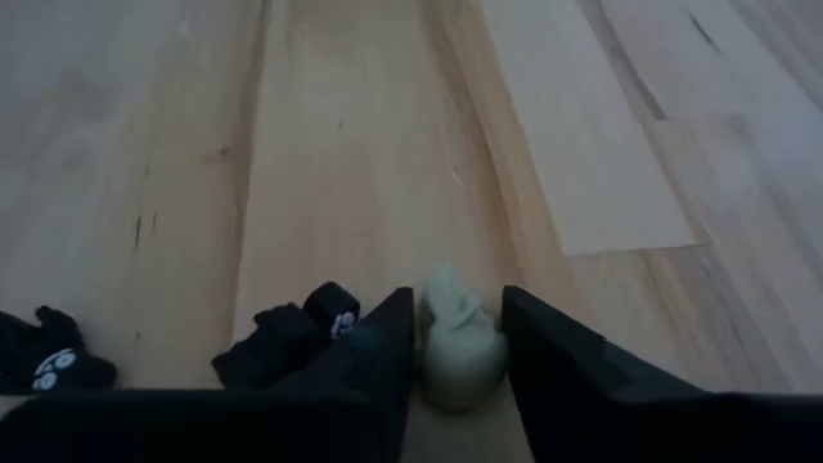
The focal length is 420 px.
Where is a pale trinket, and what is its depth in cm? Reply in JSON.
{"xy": [458, 345], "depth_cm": 9.4}
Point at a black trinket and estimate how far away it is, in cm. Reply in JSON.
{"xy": [286, 337], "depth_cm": 9.3}
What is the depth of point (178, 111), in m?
0.15
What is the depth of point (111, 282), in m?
0.12
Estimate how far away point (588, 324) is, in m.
0.11
